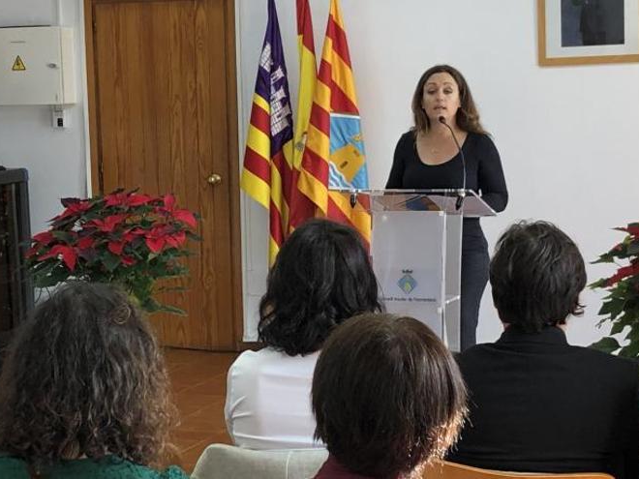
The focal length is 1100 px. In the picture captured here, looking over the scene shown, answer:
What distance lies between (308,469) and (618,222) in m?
3.93

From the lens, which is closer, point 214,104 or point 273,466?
point 273,466

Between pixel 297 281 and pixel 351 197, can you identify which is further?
pixel 351 197

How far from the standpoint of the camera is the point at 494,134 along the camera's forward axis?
5.66 m

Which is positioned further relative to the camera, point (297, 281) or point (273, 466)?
point (297, 281)

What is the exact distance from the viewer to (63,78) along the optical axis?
645 centimetres

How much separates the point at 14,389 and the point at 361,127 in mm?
4490

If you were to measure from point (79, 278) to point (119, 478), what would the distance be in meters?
1.78

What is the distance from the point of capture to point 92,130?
6.54m

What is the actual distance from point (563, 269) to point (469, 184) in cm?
204

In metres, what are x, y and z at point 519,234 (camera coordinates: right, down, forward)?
(0.41, -0.01, 2.27)

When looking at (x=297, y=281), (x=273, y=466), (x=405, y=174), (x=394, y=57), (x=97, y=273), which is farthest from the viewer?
(x=394, y=57)

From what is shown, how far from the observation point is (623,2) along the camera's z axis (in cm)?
540

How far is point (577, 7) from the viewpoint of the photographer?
5474 mm

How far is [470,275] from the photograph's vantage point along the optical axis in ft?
13.8

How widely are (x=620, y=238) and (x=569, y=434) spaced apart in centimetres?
358

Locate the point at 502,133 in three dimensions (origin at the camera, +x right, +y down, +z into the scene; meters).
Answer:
(0.94, -0.55, 5.65)

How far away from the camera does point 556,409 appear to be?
2.07m

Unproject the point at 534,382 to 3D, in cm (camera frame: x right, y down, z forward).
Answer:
(41, 27, 209)

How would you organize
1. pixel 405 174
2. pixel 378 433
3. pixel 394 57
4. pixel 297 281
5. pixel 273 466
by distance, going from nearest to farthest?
pixel 378 433
pixel 273 466
pixel 297 281
pixel 405 174
pixel 394 57

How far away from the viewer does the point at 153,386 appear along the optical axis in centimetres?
165

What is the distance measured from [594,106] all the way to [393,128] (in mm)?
1060

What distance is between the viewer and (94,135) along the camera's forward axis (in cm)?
654
